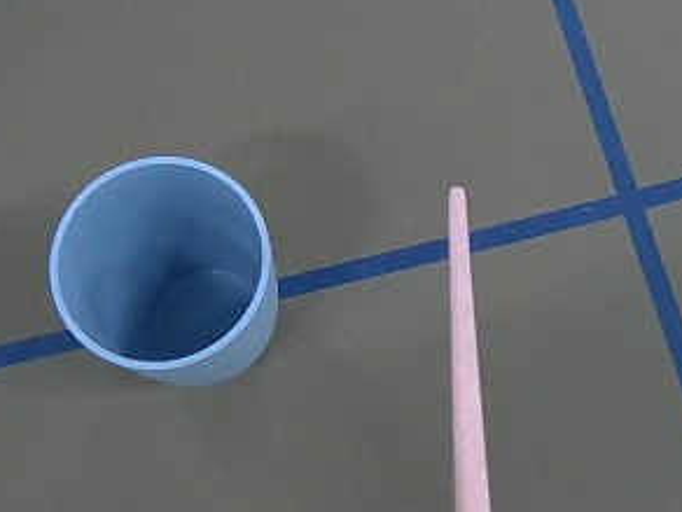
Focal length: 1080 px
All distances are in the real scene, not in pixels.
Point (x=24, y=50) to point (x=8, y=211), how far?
0.082 m
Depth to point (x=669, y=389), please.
0.467 m
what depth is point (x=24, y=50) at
0.533 m
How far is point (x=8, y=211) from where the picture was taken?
0.510 m
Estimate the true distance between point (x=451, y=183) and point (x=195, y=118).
0.126 m
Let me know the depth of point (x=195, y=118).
0.517 m
